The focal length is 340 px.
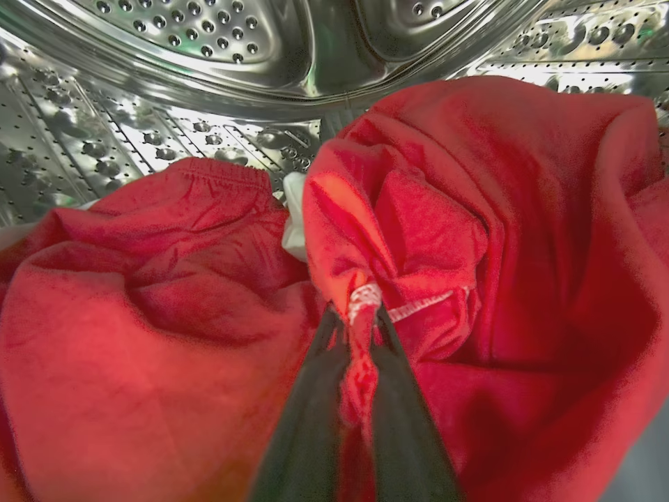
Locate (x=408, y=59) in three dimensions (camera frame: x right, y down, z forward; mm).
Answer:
(65, -168, 287)

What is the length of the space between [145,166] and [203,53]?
0.339 feet

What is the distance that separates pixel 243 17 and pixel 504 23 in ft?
0.68

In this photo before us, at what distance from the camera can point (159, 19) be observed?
0.26 m

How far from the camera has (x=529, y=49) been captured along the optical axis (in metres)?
0.25

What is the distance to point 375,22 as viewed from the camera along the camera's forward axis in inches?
10.19

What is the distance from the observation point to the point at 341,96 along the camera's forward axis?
312 millimetres

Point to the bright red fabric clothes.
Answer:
[513,210]

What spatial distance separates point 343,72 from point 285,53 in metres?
0.05

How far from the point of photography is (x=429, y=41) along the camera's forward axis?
0.28 metres

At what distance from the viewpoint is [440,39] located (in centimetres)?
27.5

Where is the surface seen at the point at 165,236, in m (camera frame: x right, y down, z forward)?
(-0.078, -0.007, 0.165)

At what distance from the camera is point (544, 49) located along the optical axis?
0.24 m

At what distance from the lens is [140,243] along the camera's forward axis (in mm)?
165

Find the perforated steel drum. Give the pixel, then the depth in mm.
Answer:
(199, 41), 268 mm

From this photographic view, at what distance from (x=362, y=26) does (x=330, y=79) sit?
53mm
